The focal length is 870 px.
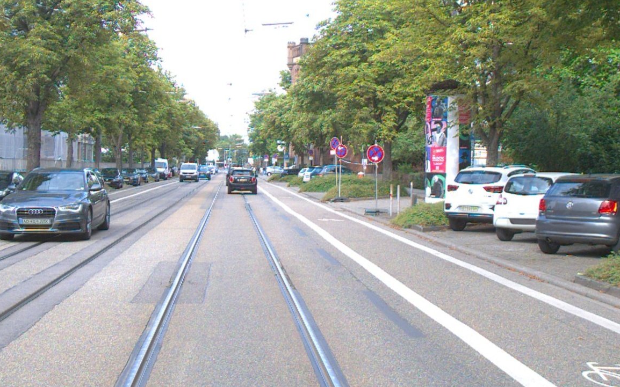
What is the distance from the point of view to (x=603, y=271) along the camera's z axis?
12.2 metres

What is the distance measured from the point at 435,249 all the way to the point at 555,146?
1735 centimetres

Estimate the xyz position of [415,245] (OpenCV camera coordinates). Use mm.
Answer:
(2187, 1034, 18486)

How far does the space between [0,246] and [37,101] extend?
17.7m

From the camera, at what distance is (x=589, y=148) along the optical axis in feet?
98.1

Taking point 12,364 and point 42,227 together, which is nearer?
point 12,364

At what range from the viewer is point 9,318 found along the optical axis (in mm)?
8474

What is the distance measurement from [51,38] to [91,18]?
6.21 ft

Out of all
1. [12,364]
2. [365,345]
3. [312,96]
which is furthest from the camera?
[312,96]

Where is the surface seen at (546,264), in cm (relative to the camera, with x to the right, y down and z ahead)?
(387, 112, 1470)

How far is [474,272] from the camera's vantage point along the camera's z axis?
1364cm

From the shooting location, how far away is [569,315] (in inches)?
383

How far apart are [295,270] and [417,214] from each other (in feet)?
37.1

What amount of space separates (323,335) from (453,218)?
50.1 feet

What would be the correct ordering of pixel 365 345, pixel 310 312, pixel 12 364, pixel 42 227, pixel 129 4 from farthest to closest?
1. pixel 129 4
2. pixel 42 227
3. pixel 310 312
4. pixel 365 345
5. pixel 12 364

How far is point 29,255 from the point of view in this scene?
14.5m

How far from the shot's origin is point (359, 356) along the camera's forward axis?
7058 millimetres

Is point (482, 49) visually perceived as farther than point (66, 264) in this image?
Yes

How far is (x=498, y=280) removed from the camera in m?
12.8

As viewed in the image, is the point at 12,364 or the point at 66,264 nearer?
the point at 12,364

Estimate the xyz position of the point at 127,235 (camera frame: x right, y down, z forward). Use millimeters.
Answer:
(-3989, 894, 18783)

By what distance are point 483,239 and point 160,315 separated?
40.8ft

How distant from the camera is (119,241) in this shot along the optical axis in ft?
58.0
